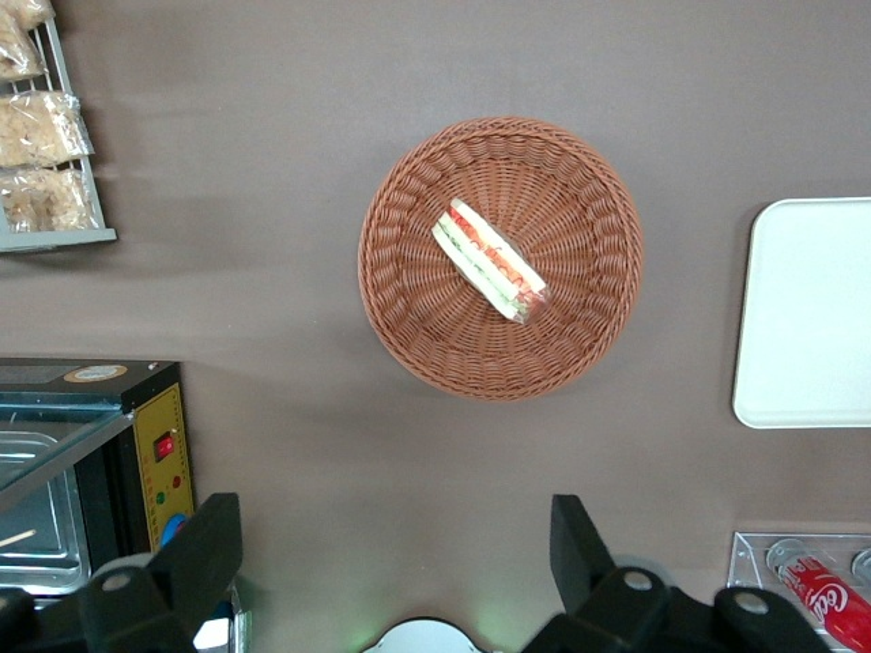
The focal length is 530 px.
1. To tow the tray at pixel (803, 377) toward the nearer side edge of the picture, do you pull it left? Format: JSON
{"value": "no"}
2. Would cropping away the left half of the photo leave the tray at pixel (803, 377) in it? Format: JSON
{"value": "yes"}
